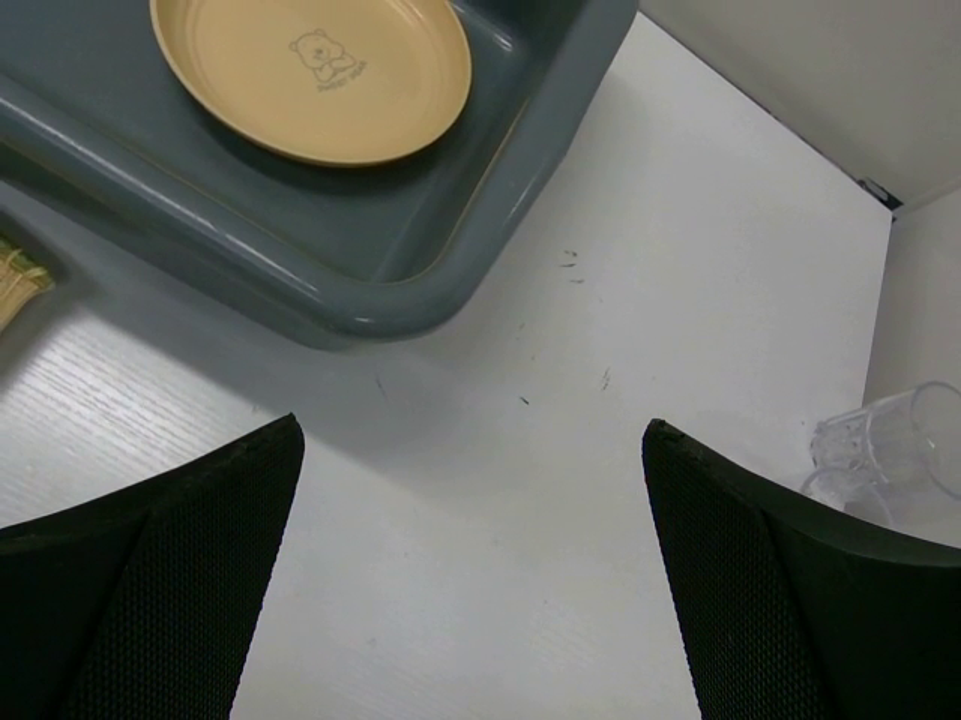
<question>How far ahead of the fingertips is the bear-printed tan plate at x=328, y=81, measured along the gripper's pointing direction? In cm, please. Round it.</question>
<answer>approx. 30cm</answer>
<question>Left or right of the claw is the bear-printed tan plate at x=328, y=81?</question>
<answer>left</answer>
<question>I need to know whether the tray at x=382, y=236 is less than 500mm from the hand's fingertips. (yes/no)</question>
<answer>yes</answer>
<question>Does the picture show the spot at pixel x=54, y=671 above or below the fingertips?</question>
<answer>below</answer>
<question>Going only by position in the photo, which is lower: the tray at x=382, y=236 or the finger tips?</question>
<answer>the finger tips</answer>
